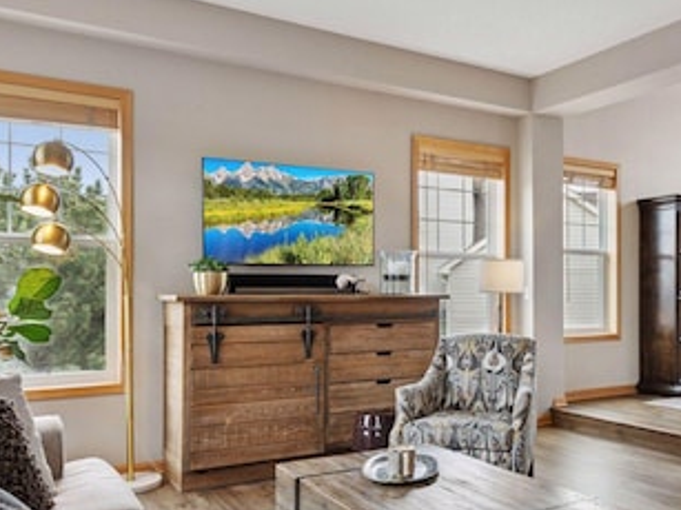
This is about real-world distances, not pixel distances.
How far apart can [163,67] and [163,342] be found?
1727mm

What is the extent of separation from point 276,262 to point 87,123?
4.57ft

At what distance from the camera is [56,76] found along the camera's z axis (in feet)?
15.2

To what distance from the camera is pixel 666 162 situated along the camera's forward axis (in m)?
6.85

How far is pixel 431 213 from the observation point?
584cm

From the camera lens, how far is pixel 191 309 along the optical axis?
436cm

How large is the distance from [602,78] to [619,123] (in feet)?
5.63

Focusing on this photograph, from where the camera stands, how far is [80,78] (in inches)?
184

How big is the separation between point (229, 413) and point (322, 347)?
699mm

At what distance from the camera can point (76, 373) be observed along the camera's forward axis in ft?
15.3

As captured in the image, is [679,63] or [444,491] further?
[679,63]

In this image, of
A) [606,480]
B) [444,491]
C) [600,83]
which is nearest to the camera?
[444,491]

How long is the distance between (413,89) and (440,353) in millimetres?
2129

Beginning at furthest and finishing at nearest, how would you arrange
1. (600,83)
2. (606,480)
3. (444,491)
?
(600,83) → (606,480) → (444,491)

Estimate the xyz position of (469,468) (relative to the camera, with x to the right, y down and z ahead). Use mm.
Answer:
(507, 843, 2754)

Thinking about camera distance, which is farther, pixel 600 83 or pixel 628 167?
pixel 628 167

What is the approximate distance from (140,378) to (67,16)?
6.92ft

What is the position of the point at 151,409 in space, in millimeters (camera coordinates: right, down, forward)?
(-1137, 970, 4743)

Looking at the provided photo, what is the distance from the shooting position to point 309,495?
8.56ft

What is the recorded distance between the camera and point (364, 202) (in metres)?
5.41

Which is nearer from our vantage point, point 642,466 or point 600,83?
point 642,466

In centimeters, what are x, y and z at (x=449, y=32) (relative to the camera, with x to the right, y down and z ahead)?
(76, -151, 493)

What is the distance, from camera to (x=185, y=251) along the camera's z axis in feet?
16.1
